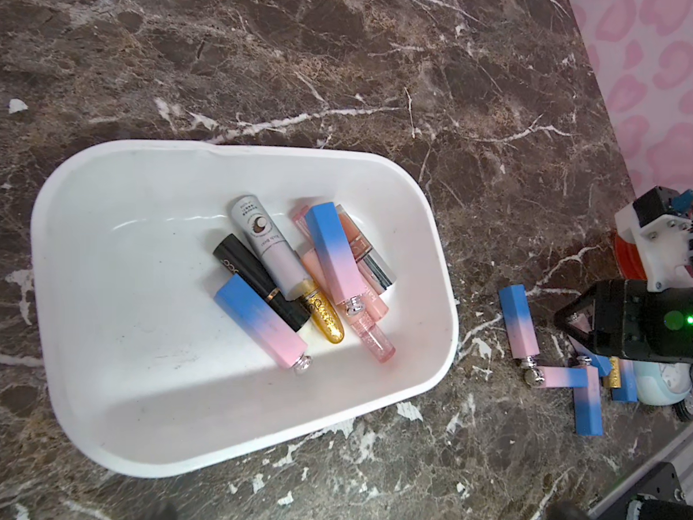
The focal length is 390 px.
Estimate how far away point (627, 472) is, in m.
0.454
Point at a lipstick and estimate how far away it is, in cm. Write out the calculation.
Position in the image: (245, 308)
Endpoints: (224, 285), (305, 369)
Apparent size = √((305 − 224)² + (369 − 285)²) = 117 px
Real size ≈ 7.8 cm
Distance from the camera = focal length × real size ÷ apparent size = 390 × 7.8 ÷ 117 = 26.0 cm
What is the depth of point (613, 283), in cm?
35.1
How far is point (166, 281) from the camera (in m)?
0.261
